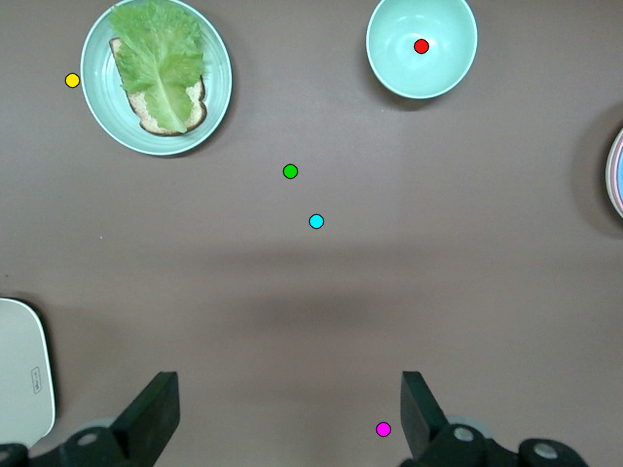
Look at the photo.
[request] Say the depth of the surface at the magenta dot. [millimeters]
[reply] ~594 millimeters.
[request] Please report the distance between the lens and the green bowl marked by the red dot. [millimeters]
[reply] ~493 millimeters.
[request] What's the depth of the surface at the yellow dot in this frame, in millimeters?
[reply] ~519 millimeters.
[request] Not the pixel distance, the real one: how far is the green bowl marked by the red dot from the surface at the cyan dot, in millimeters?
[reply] ~271 millimeters.
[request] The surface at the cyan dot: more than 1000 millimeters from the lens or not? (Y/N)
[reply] N.
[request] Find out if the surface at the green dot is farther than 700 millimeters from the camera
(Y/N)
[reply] N.
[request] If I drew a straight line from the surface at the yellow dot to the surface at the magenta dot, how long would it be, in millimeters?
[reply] ~691 millimeters.
